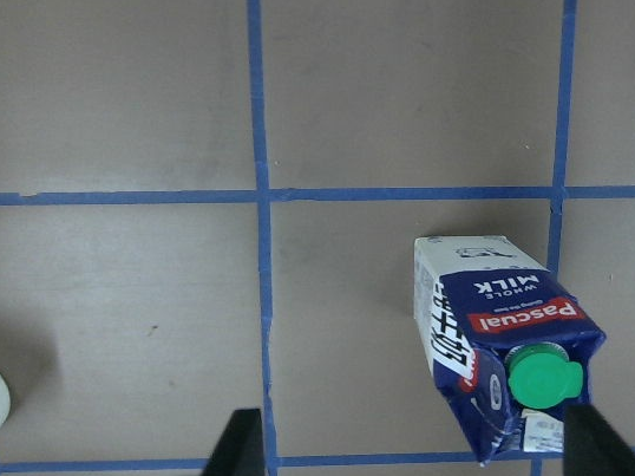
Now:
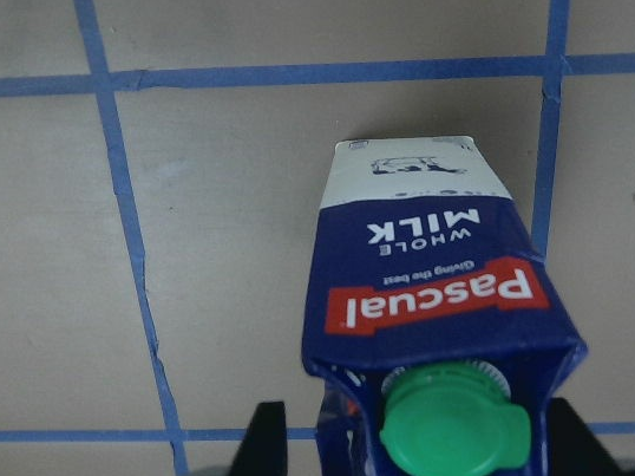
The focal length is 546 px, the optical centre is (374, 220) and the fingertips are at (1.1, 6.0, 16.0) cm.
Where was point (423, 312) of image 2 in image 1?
[521, 323]
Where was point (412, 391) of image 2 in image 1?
[523, 357]
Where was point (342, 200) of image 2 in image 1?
[452, 270]
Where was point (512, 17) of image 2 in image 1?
[532, 162]
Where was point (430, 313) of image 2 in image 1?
[525, 323]
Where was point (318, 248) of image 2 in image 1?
[451, 296]
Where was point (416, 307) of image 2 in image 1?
[517, 321]
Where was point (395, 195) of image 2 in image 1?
[484, 268]
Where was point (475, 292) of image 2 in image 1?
[546, 313]
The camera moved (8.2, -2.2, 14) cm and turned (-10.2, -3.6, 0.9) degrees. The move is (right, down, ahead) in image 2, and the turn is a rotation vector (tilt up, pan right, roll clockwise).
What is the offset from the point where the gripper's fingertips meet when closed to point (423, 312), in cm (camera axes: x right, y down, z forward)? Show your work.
Same point in image 1: (521, 323)
Lens distortion: small
With the camera's turn undone = (521, 323) rotated by (10.2, 3.6, -0.9) degrees = (557, 223)
Parallax in x = 557 − 423 = 134 px
Pixels from centre = 557 − 374 = 183 px
Depth = (focal length × move right − pixels from centre × move ahead) ÷ parallax = (546 × 8.2 − 183 × 14) ÷ 134 = (4477.2 − 2562) ÷ 134 = 1915.2 ÷ 134 = 14.3 cm
Right of the camera = (x − centre x) × depth ÷ focal length = (423 − 374) × 14.3 ÷ 546 = 1.3 cm
Down from the camera = (y − centre y) × depth ÷ focal length = (312 − 220) × 14.3 ÷ 546 = 2.4 cm
From the fingertips = (right, down, depth) − fingertips = (1.3, 2.4, 14.3) − (1.1, 6.0, 16.0) = (0.2, -3.6, -1.7) cm
If I closed now, would that point be between the fingertips? no
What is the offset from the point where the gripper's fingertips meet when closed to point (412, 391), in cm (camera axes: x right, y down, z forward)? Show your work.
Same point in image 1: (523, 357)
Lens distortion: small
With the camera's turn undone = (523, 357) rotated by (10.2, 3.6, -0.9) degrees = (557, 256)
Parallax in x = 557 − 412 = 145 px
Pixels from centre = 557 − 374 = 183 px
Depth = (focal length × move right − pixels from centre × move ahead) ÷ parallax = (546 × 8.2 − 183 × 14) ÷ 145 = (4477.2 − 2562) ÷ 145 = 1915.2 ÷ 145 = 13.2 cm
Right of the camera = (x − centre x) × depth ÷ focal length = (412 − 374) × 13.2 ÷ 546 = 0.9 cm
Down from the camera = (y − centre y) × depth ÷ focal length = (391 − 220) × 13.2 ÷ 546 = 4.1 cm
From the fingertips = (right, down, depth) − fingertips = (0.9, 4.1, 13.2) − (1.1, 6.0, 16.0) = (-0.2, -1.9, -2.8) cm
If I closed now, would that point be between the fingertips? no
